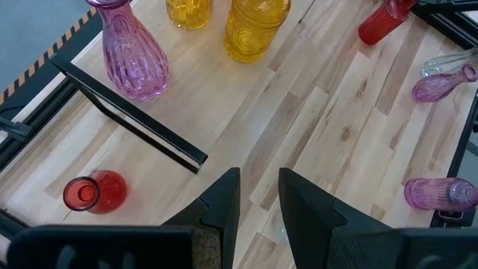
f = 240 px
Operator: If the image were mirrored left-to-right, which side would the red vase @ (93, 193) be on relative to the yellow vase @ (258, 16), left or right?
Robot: right
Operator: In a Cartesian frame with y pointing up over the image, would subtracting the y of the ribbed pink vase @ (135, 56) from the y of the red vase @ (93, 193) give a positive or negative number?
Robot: negative
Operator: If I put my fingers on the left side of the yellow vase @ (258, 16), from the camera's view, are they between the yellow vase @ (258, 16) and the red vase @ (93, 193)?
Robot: yes
